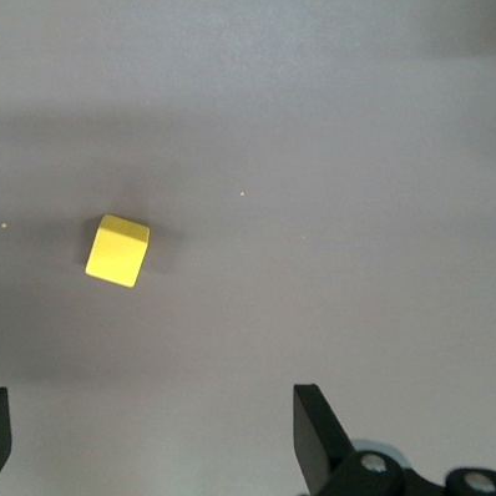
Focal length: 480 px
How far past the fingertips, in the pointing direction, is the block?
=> 11.6 inches
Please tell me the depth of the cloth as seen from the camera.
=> cloth not found
